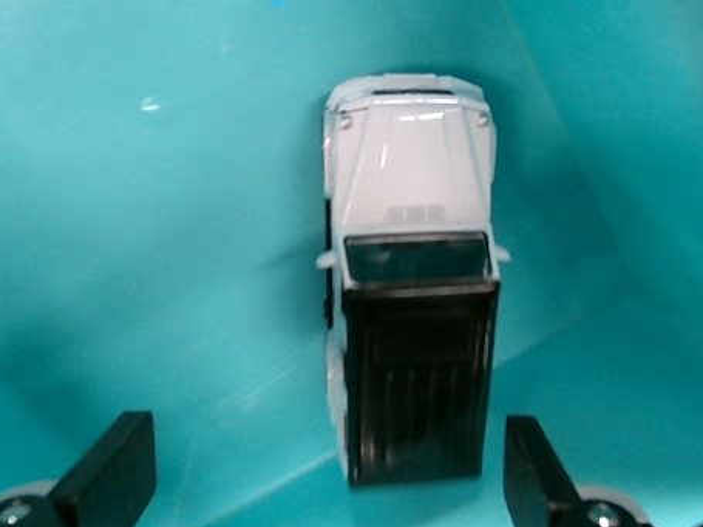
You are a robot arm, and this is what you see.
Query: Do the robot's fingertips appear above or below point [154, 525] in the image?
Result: In the image, the robot's fingertips are above point [154, 525].
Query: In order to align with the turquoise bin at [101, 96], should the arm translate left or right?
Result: Left, I think.
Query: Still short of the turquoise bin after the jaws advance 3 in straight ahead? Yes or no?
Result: no
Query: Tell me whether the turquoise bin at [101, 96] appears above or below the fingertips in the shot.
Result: In the shot, the turquoise bin at [101, 96] is above the fingertips.
